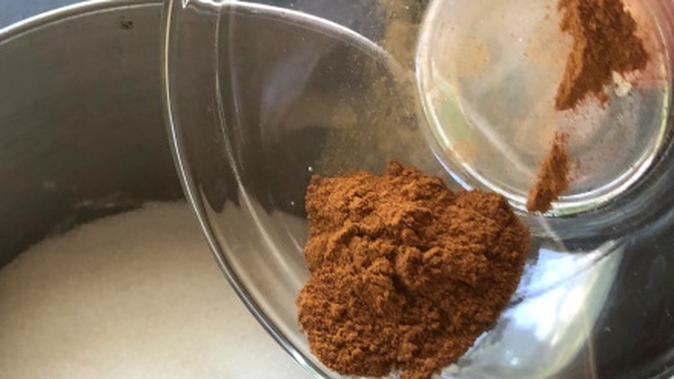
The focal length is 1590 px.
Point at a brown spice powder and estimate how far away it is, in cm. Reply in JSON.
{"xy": [406, 272], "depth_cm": 23.3}
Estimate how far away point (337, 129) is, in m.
0.264
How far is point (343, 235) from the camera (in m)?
0.241
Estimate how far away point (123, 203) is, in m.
0.339
